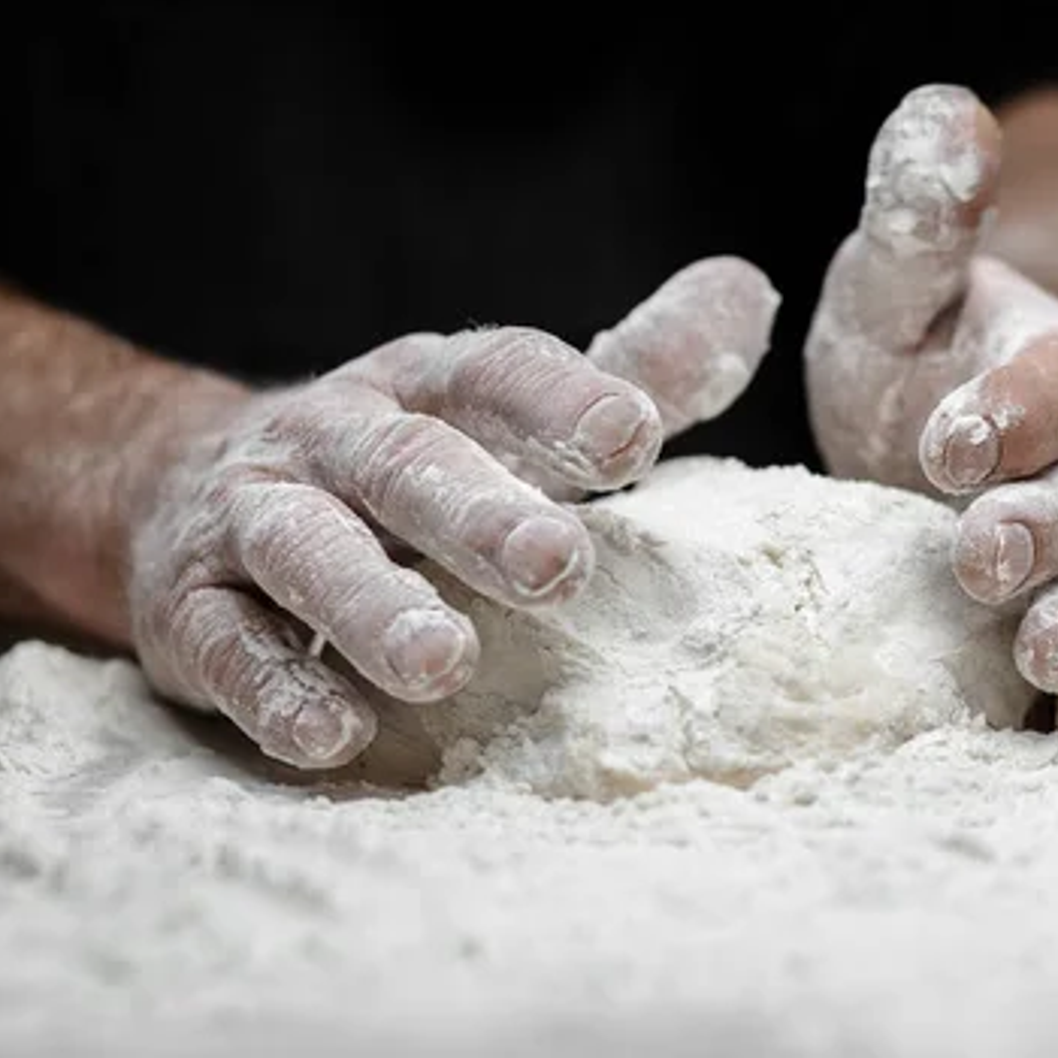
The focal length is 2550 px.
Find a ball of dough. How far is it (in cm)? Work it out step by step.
Location: (717, 645)
Opposite edges: (379, 730), (1020, 603)
Size in pixels = sqrt((1020 - 379)^2 + (730 - 603)^2) = 653 px
Real size: about 16.0 cm
Distance from the camera = focal length * real size / size in pixels = 2550 * 16.0 / 653 = 62.5 cm
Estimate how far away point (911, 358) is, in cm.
73.8
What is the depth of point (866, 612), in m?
0.632
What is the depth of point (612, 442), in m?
0.597
